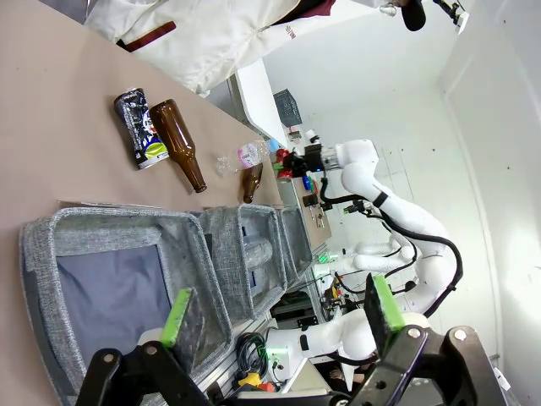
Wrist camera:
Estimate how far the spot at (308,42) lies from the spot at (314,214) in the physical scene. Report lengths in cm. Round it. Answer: 138
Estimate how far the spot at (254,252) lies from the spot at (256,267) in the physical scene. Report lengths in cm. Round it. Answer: 4
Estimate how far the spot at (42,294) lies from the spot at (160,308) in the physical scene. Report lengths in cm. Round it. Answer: 23
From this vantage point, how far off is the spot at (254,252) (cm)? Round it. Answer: 77
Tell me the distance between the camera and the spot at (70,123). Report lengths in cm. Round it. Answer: 35
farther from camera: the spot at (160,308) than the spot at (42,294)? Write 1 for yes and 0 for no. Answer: 1
